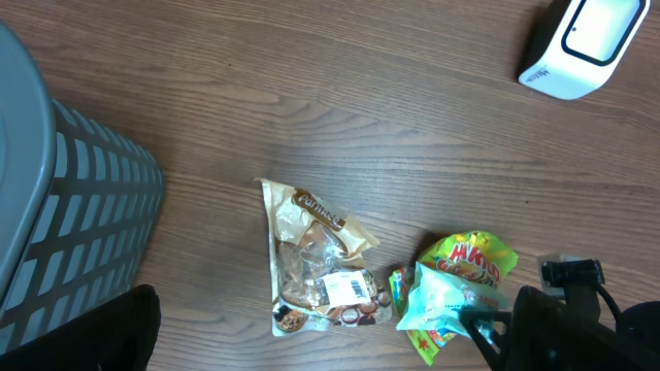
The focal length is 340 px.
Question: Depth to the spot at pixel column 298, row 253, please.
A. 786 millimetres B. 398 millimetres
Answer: B

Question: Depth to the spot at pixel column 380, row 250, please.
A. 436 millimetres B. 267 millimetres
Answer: A

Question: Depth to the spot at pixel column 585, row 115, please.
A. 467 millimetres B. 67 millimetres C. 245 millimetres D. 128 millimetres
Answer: A

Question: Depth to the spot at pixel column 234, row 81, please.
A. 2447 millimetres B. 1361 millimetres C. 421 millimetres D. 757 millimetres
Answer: C

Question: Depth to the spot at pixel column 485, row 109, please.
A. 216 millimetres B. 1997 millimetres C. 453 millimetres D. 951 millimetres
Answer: C

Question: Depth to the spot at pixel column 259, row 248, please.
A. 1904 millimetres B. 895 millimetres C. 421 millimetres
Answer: C

